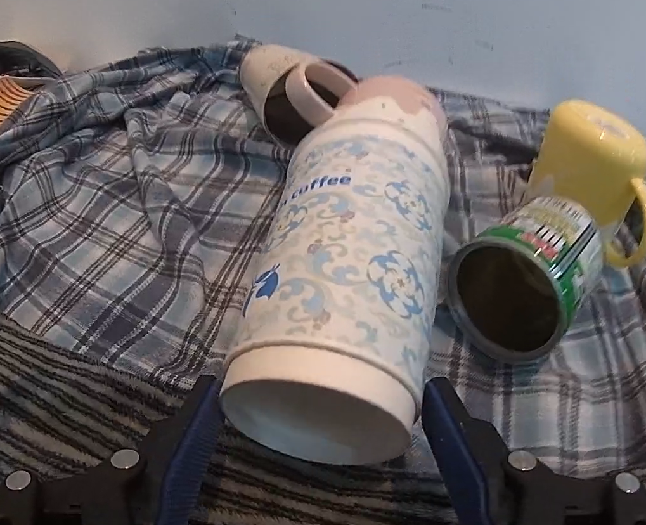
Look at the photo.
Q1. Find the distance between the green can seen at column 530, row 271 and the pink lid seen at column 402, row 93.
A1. 13.2 cm

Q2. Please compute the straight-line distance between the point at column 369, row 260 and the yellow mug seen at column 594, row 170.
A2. 18.9 cm

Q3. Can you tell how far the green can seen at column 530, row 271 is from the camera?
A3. 14.7 cm

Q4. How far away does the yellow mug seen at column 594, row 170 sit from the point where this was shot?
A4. 20.2 cm

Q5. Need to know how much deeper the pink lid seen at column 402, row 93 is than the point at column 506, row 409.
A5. 5.4 cm

